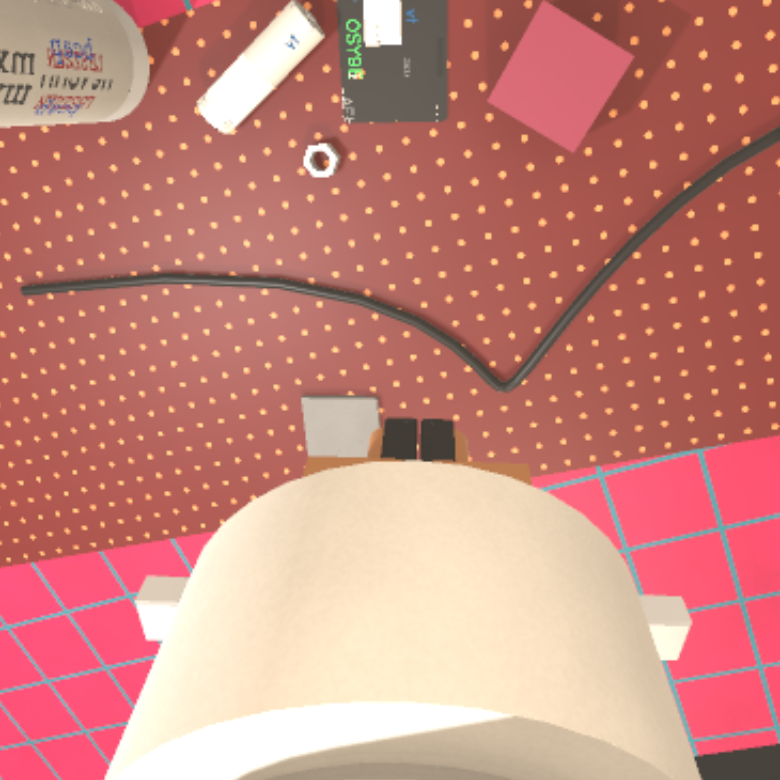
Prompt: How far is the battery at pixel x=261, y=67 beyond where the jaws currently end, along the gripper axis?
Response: ~7.7 inches

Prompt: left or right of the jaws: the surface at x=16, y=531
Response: left

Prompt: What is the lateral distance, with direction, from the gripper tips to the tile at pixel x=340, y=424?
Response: 2.0 inches left

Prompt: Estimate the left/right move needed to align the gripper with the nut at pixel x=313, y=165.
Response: 2.4 inches left

